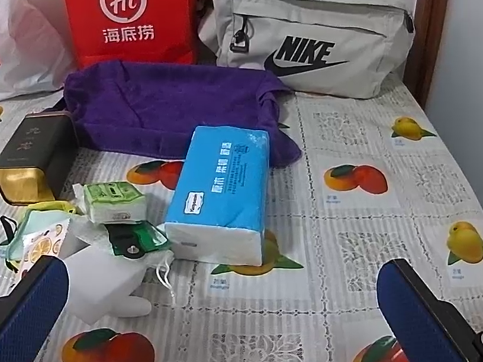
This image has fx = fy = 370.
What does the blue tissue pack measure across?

89mm

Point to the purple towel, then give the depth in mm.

<168, 102>, 586mm

